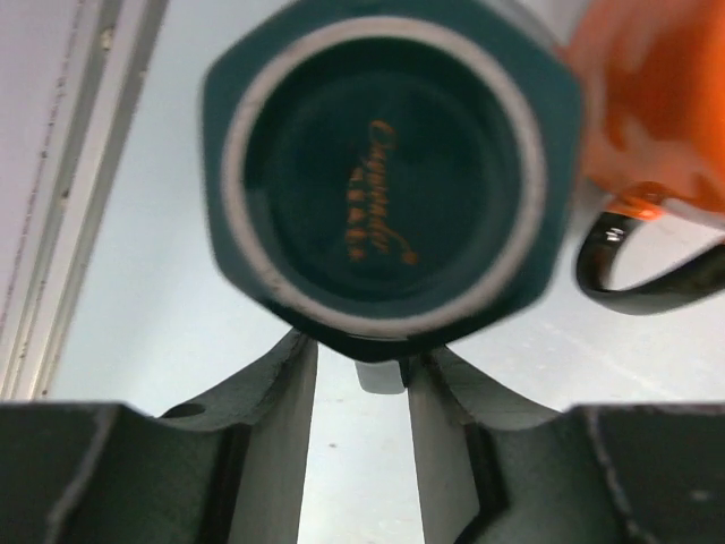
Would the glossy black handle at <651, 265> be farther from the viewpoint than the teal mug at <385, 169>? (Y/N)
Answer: Y
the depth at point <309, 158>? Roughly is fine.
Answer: ~8 cm
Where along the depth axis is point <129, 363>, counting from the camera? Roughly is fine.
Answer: ~22 cm
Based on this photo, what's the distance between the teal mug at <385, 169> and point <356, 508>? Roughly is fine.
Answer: ~21 cm
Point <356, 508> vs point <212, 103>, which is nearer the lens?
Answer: point <212, 103>
